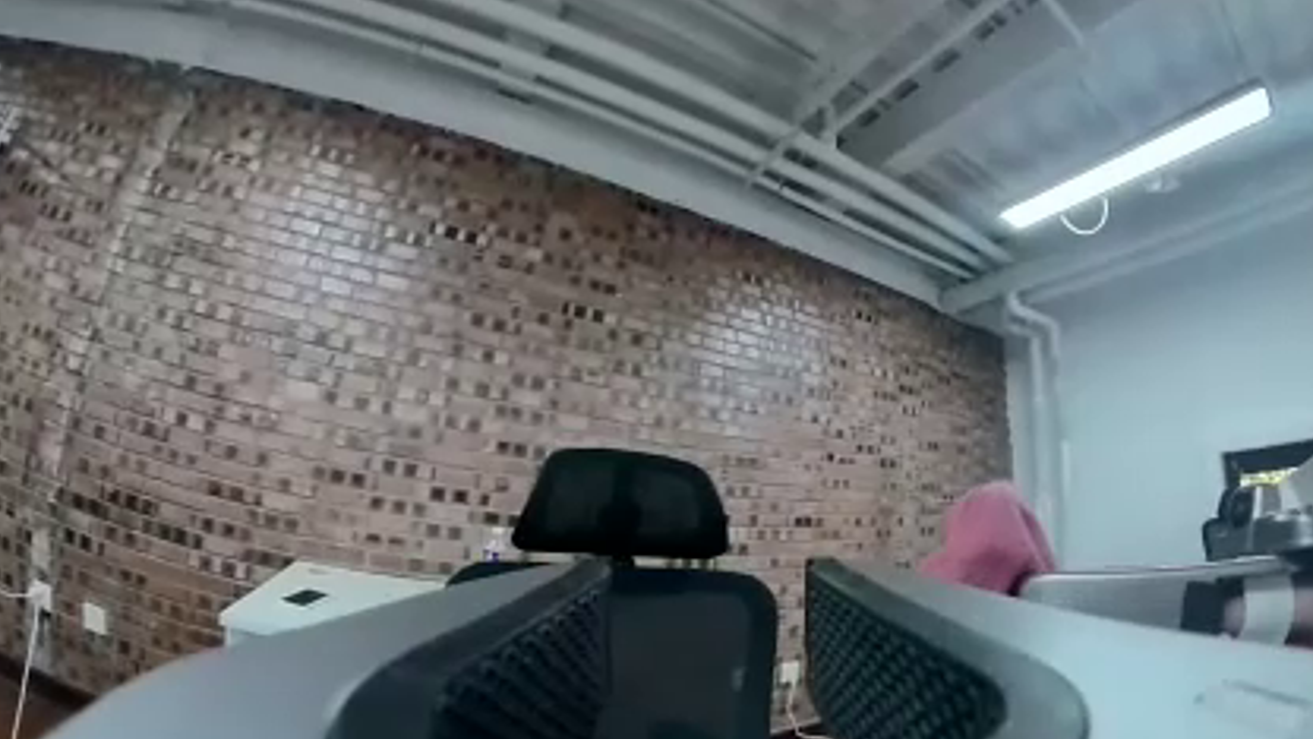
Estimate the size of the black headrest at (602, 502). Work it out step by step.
Actual size ≈ 30.0 cm
Endpoints: (531, 497), (723, 512)
Size in pixels = √((723 - 531)² + (512 - 497)²) = 193 px
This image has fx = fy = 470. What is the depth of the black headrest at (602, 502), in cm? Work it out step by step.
Distance = focal length · actual size / size in pixels = 470 · 30.0 / 193 = 73.1 cm
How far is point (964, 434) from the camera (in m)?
2.640
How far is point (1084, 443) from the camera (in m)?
2.327
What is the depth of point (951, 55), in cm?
167.9
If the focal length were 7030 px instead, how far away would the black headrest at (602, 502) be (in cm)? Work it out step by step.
Distance = focal length · actual size / size in pixels = 7030 · 30.0 / 193 = 1092.7 cm
